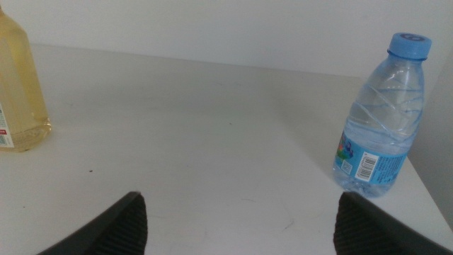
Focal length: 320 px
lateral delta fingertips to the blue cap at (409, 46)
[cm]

14.5 cm right

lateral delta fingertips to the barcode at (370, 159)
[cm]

13.3 cm right

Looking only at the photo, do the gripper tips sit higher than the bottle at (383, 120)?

no

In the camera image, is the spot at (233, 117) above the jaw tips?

yes

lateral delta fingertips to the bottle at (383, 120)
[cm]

13.7 cm right

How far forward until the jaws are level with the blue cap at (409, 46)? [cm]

17.5 cm

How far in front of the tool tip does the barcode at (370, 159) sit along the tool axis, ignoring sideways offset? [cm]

18.4 cm

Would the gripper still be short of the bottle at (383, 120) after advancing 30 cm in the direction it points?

no

